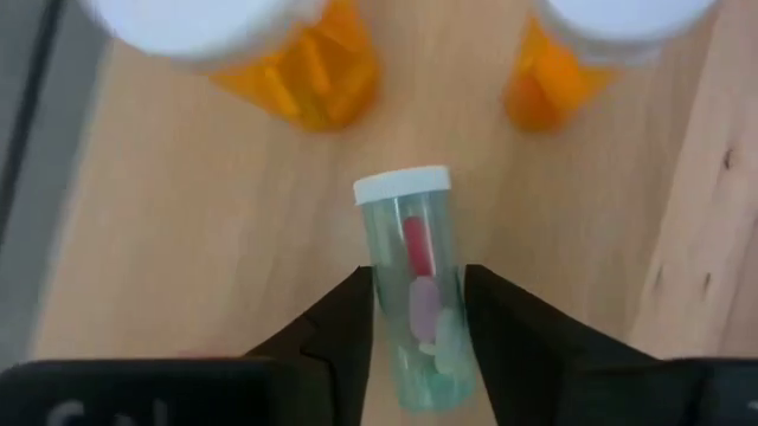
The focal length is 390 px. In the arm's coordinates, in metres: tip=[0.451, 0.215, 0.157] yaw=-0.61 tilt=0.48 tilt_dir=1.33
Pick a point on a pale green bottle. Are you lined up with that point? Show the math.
Pale green bottle: pixel (415, 284)
Spot straight below the gripper: (418, 283)
Error right in the image ≈ 0.002 m
Error up in the image ≈ 0.001 m
Image right, in the arm's axes = (cos(yaw), sin(yaw)) = (cos(-0.61), sin(-0.61)) = (0.820, -0.573)
Image up, in the arm's axes = (-sin(yaw), cos(yaw)) = (0.573, 0.820)
Move = error right * image right + error up * image up = 0.002 * (0.820, -0.573) + 0.001 * (0.573, 0.820) = (0.002, 0.000) m
Target = tip + move = (0.451, 0.215) + (0.002, 0.000) = (0.453, 0.215) m
Distance to move = sqrt(0.002^2 + 0.000^2) = 0.002 m
Lined up (within 0.02 m)? 0.002 < 0.02, so yes
